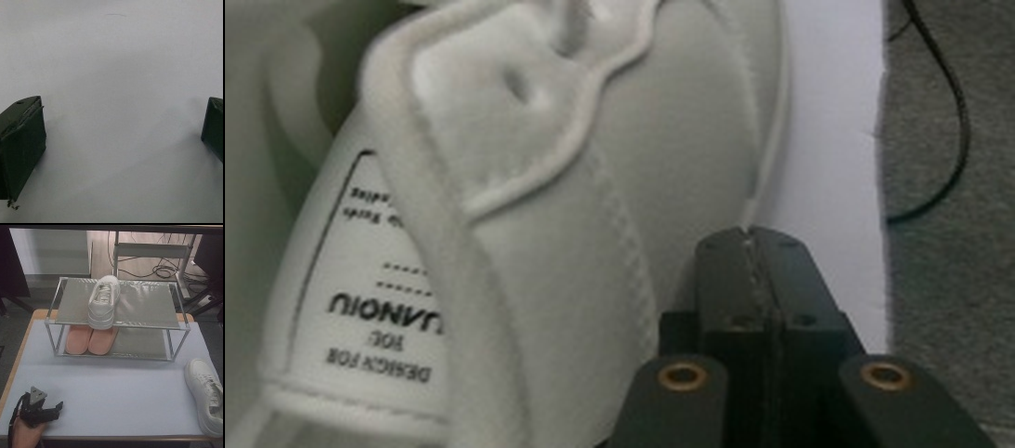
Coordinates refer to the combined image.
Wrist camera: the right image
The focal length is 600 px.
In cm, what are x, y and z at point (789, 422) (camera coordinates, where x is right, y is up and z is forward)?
(2.2, -2.6, 7.5)

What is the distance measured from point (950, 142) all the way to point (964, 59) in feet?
0.606

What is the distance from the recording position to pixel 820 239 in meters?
0.171

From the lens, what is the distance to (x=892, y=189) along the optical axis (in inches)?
35.09

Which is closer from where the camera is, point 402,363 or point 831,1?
point 402,363

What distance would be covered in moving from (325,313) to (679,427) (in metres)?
0.065

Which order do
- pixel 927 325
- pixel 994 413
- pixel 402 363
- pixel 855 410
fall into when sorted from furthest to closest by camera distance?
1. pixel 927 325
2. pixel 994 413
3. pixel 402 363
4. pixel 855 410

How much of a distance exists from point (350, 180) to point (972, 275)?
35.29 inches

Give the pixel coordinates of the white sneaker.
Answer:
(427, 189)

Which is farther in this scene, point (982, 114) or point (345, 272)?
point (982, 114)

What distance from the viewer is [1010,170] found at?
0.876 metres

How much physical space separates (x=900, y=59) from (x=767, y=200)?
3.220 ft

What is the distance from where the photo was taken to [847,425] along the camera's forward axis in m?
0.064

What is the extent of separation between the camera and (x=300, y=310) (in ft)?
0.331

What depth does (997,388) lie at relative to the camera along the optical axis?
734 mm

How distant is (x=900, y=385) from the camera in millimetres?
64

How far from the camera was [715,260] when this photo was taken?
0.096 meters

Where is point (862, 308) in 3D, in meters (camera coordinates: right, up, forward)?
(0.067, -0.023, 0.159)
